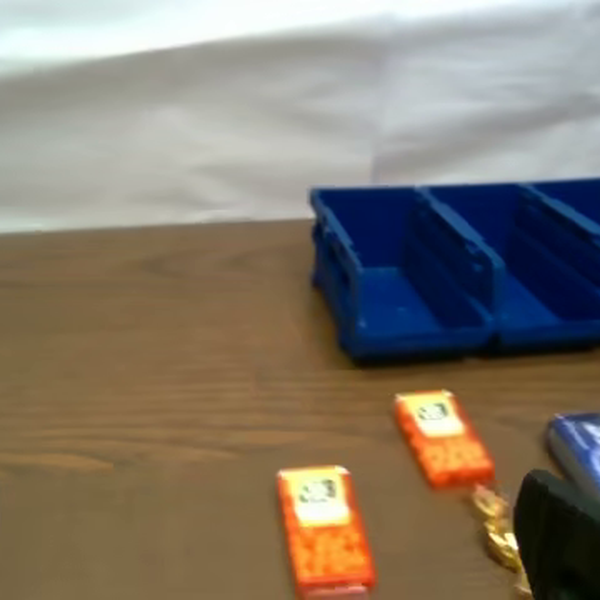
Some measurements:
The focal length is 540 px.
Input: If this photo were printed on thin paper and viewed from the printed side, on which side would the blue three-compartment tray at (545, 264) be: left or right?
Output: right
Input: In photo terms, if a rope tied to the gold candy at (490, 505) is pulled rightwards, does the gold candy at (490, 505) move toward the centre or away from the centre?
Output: away from the centre
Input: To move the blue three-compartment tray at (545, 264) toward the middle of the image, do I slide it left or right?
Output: left
